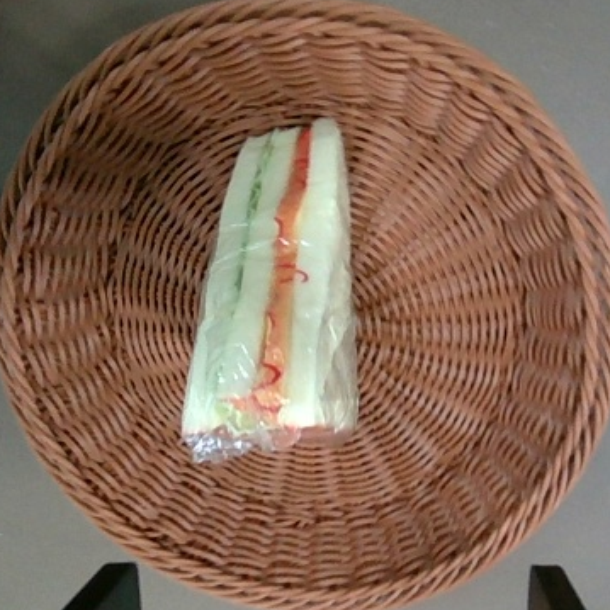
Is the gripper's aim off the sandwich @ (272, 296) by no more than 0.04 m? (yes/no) No
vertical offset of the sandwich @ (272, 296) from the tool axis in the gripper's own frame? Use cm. 6.2 cm up
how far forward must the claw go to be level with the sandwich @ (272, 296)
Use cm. 10.0 cm
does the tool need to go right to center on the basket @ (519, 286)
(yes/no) Yes
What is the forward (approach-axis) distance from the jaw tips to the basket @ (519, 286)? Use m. 0.179 m
